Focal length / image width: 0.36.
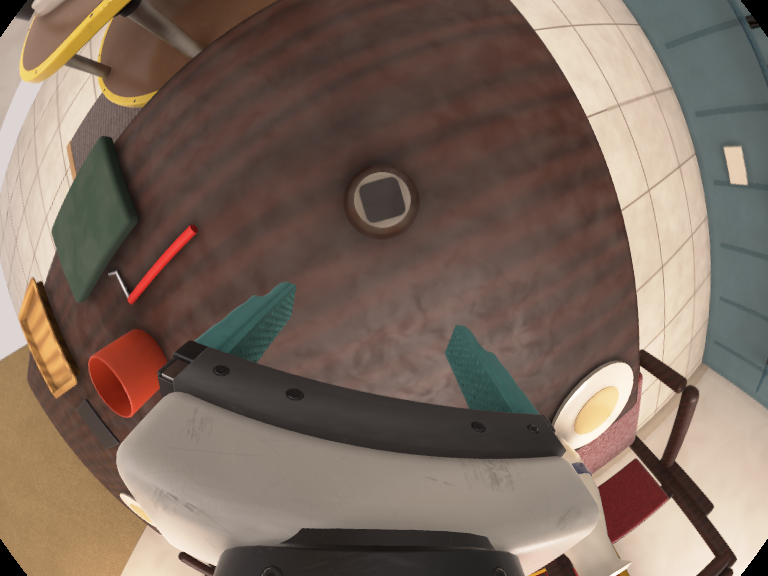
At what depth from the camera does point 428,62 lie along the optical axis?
0.689 ft

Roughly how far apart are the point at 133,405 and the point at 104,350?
7.7 cm

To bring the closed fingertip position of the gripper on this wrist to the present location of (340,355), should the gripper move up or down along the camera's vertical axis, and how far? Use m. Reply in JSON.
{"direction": "down", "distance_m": 0.051}

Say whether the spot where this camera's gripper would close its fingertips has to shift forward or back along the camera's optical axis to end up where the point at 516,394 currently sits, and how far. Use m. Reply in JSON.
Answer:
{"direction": "back", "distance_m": 0.075}

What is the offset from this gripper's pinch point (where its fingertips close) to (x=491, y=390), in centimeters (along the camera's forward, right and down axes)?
(-6.8, 5.7, 2.5)

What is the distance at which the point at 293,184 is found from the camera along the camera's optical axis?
242mm

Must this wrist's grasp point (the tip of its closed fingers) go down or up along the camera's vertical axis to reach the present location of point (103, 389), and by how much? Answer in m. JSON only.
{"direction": "down", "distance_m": 0.116}

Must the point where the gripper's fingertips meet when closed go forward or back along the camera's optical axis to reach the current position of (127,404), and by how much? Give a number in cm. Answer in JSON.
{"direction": "forward", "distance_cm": 5.4}

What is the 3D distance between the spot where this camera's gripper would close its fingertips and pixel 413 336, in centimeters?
11.3

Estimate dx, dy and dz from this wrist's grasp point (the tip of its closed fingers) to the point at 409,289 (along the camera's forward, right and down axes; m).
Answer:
(0.089, 0.032, -0.021)

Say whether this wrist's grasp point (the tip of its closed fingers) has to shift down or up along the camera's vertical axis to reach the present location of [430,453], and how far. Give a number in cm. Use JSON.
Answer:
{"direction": "down", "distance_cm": 1.6}

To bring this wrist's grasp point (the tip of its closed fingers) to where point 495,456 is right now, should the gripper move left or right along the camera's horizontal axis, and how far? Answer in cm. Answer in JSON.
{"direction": "right", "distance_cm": 3.6}

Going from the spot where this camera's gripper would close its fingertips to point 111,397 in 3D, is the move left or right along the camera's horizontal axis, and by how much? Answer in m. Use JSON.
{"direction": "left", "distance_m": 0.368}

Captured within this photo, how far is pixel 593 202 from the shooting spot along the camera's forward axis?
0.250 m

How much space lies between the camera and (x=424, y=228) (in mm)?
257

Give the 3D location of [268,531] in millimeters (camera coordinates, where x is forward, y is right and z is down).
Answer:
(29, -18, 38)

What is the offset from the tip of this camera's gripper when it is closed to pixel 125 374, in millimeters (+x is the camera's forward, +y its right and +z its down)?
(26, -295, 79)

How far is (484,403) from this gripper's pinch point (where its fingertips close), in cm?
9.2

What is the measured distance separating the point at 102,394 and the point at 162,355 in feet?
0.391

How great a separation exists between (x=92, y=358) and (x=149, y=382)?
90 mm
